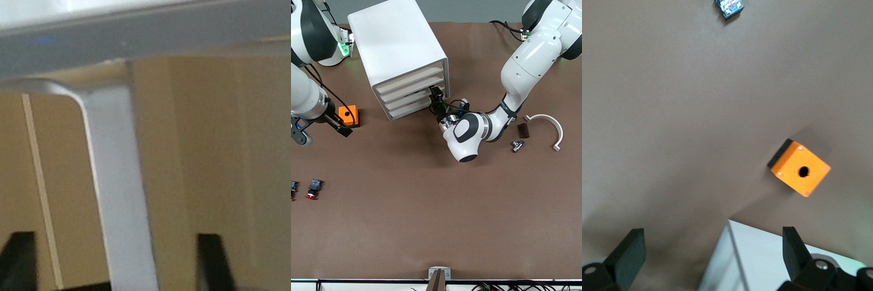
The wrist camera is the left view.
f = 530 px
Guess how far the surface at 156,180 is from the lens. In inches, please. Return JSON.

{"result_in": 5.3}

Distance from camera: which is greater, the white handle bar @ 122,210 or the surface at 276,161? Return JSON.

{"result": "surface at 276,161"}

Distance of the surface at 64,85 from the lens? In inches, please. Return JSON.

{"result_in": 4.7}

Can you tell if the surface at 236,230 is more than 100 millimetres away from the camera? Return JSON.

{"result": true}

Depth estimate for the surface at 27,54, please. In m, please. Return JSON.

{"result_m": 0.109}

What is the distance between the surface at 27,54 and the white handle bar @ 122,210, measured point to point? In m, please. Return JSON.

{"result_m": 0.045}

